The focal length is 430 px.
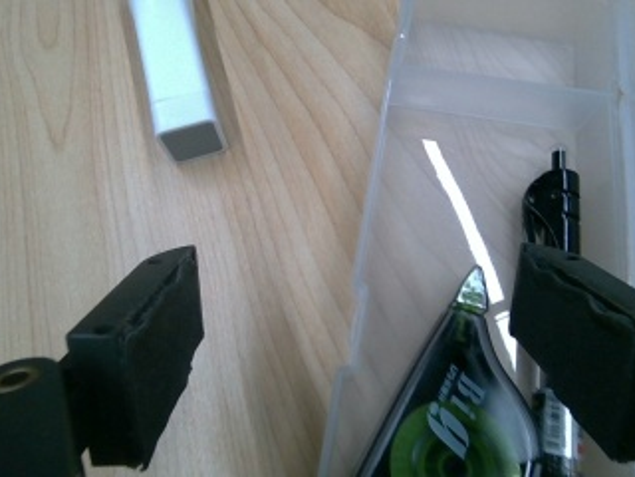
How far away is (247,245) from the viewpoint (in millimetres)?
140

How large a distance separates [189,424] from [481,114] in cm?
14.0

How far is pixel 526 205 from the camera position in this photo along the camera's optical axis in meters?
0.14

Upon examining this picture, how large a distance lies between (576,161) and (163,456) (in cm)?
16.0

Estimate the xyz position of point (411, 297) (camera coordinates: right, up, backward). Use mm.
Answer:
(29, -18, -132)

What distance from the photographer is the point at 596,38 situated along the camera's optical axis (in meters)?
0.17

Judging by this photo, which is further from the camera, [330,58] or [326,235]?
[330,58]

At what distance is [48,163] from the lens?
0.15 metres

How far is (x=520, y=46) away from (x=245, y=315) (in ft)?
0.47

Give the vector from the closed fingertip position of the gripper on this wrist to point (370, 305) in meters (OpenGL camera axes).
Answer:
(0.007, -0.014, -0.019)

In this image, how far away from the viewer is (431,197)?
5.65 inches

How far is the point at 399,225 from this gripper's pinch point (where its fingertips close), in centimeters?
3.5

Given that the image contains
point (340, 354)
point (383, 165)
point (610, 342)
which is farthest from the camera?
point (383, 165)

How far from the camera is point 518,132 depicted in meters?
0.15

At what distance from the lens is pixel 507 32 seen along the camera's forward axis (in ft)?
0.55

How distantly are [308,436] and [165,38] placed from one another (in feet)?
0.44

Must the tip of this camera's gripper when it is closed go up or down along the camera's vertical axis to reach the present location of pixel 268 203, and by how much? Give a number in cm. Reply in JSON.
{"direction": "up", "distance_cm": 1.8}

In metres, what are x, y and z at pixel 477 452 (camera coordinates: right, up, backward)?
(0.040, -0.053, -0.107)

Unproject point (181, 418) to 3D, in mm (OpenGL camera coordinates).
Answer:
(-38, -51, -122)

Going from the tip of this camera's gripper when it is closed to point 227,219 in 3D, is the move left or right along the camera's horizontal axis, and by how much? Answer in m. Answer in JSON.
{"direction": "left", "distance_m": 0.039}

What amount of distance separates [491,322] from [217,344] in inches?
3.23

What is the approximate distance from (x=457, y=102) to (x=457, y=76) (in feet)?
0.04

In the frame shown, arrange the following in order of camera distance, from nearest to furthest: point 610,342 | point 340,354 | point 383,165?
1. point 610,342
2. point 340,354
3. point 383,165

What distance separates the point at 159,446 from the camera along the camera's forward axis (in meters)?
0.12

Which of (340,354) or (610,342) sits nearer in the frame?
(610,342)

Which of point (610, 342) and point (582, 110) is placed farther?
point (582, 110)

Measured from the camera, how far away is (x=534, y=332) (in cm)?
8.4
